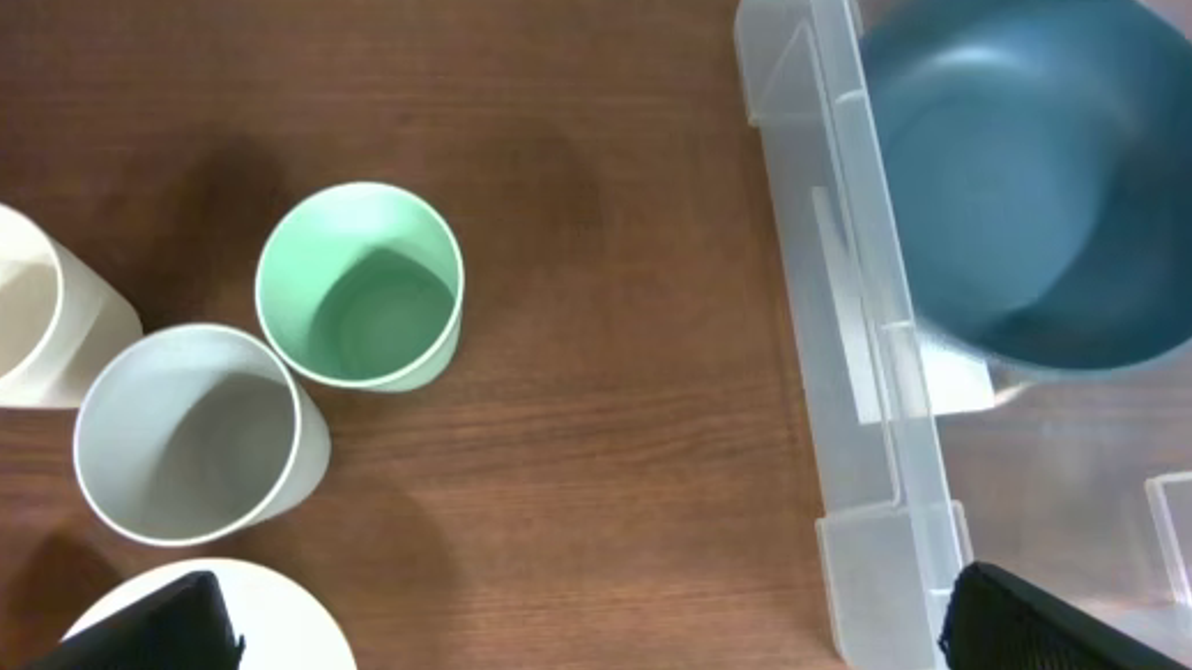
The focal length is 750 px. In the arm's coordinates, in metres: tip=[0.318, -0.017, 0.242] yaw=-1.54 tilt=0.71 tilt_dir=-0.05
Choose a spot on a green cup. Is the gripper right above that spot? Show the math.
Green cup: at (357, 286)
Where the gripper would land: (556, 557)
Error right in the picture ≈ -0.095 m
Error up in the picture ≈ 0.122 m
Picture right, in the arm's axes = (cos(yaw), sin(yaw)) = (cos(-1.54), sin(-1.54)) = (0.031, -1.000)
Picture up, in the arm's axes = (-sin(yaw), cos(yaw)) = (1.000, 0.031)
Move = error right × picture right + error up × picture up = -0.095 × (0.031, -1.000) + 0.122 × (1.000, 0.031) = (0.119, 0.099) m
Target = tip + move = (0.318, -0.017) + (0.119, 0.099) = (0.437, 0.082) m
Length of the move = √(0.119² + 0.099²) = 0.155 m
Lined up (within 0.02 m)? 0.155 ≥ 0.02, so no
